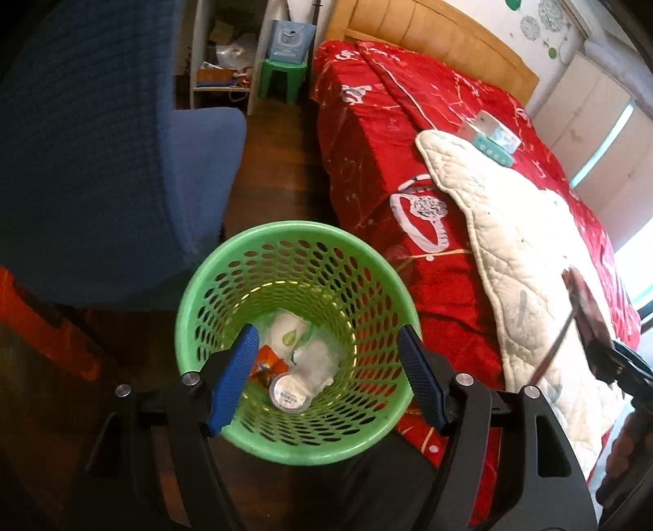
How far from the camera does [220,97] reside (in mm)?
1128

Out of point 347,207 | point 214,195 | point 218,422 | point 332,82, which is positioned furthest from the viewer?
point 332,82

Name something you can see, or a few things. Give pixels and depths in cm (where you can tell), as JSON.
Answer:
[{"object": "clear plastic cup", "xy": [291, 393]}, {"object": "green perforated wastebasket", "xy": [294, 443], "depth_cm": 21.1}, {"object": "blue office chair", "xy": [118, 163]}, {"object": "orange wrapper", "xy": [267, 364], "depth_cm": 35.5}, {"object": "white quilt", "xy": [514, 262], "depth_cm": 27.4}, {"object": "red bedspread", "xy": [380, 172], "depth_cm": 45.7}]

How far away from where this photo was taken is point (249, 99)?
1122 mm

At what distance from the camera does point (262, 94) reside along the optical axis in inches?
50.62

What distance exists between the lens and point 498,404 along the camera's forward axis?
0.198 feet

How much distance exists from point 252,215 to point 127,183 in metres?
0.796

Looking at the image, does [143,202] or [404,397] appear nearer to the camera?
[143,202]

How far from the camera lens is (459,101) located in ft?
2.820

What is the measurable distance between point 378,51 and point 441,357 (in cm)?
149.4

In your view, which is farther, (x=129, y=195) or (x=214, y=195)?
(x=214, y=195)

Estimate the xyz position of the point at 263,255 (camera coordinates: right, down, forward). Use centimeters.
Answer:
(-8.2, -1.1, 31.1)

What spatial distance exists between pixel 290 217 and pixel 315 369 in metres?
0.636

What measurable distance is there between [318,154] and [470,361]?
3.684 ft

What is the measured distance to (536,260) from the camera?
278mm

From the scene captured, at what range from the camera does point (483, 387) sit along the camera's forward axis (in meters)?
0.065

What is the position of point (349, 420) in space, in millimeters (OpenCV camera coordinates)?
(25, 189, 262)

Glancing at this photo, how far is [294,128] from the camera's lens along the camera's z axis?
1224 mm
